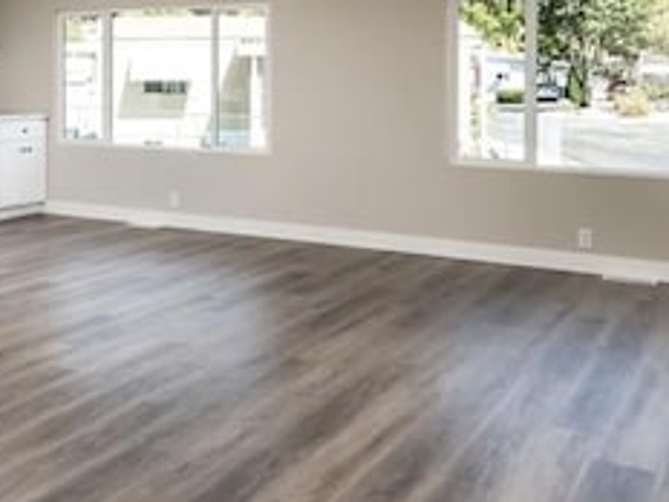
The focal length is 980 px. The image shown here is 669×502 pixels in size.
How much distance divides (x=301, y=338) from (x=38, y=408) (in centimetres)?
160

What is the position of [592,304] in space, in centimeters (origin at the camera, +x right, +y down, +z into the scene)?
(141, 28, 608)

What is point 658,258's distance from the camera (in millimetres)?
6915

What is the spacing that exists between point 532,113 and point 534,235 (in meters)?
0.84

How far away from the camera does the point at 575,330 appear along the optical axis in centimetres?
545

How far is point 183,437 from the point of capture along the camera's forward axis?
3.59 m

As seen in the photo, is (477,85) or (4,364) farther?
(477,85)

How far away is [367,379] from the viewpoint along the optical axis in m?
4.40

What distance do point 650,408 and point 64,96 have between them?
6.21 m

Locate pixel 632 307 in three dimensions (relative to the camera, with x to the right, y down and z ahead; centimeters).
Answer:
(161, 29, 606)

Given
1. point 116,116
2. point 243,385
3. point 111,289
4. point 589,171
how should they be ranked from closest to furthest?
point 243,385 → point 111,289 → point 589,171 → point 116,116

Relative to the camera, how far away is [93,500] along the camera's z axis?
3.00 m

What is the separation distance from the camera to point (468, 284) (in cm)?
651

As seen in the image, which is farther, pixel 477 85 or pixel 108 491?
pixel 477 85

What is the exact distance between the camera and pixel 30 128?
8.59 metres

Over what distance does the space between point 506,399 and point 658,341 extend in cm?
140

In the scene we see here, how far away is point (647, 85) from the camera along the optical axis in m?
6.87

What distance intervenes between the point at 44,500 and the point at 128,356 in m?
1.56

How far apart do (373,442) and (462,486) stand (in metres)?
0.41

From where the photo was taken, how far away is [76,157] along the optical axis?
8.83 meters

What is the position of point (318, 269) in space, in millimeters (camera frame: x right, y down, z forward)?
(-131, 121, 6777)

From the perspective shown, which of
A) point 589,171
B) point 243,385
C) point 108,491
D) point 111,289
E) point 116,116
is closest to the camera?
point 108,491

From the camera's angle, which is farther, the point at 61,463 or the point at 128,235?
the point at 128,235
